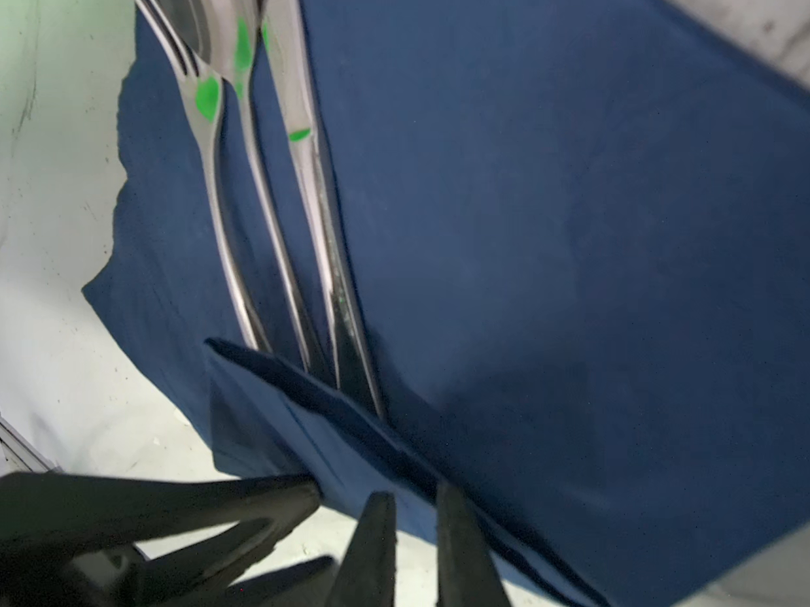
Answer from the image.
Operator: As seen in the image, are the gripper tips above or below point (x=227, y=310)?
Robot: Below
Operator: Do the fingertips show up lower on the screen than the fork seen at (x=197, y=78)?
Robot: Yes
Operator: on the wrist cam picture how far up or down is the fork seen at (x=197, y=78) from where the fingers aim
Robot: Up: 7.4 centimetres
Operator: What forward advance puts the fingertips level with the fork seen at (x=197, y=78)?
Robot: 8.2 centimetres
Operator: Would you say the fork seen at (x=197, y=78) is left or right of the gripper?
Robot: Left
